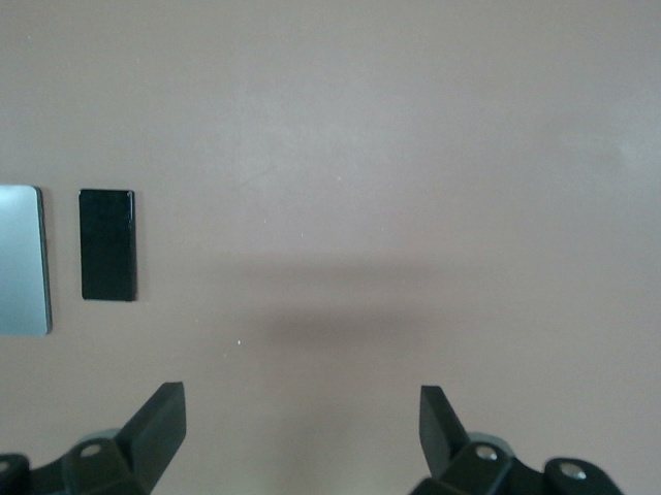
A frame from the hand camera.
width of the black phone at <108, 267> (inches) ... 2.9
the black phone at <108, 267> overall length (inches) ... 6.0
the black phone at <108, 267> camera distance (inches) ... 21.9
